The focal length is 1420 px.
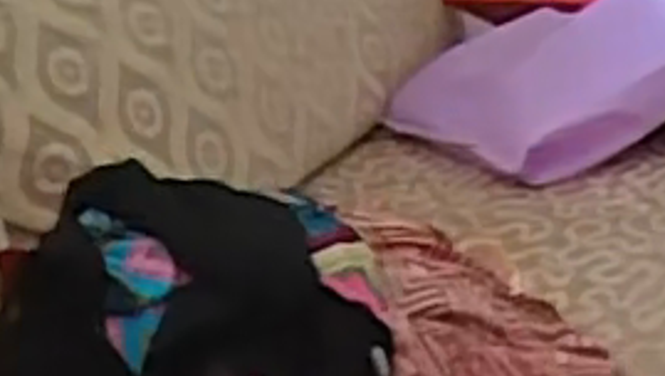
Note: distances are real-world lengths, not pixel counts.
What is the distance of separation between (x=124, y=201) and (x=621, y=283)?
1.179 ft

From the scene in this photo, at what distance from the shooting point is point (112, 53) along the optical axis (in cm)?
106.7

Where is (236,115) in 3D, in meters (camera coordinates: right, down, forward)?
(-0.079, -0.060, 1.156)

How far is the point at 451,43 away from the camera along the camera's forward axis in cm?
136.7

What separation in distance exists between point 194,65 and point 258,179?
4.51 inches

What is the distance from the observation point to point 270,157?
118.7cm

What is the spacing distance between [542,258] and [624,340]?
0.124 m

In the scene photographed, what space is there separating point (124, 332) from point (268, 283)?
8.8cm

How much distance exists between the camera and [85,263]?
2.654 ft

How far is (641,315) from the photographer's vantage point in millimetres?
955

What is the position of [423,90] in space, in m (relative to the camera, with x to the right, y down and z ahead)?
(0.083, -0.089, 1.300)

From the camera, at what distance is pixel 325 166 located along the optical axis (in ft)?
4.110

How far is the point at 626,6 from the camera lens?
1230 mm

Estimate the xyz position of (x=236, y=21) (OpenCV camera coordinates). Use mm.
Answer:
(-80, -138, 1171)

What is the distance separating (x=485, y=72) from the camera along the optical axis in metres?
1.246

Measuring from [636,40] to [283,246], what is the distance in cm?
51.5

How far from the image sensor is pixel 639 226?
3.517 ft
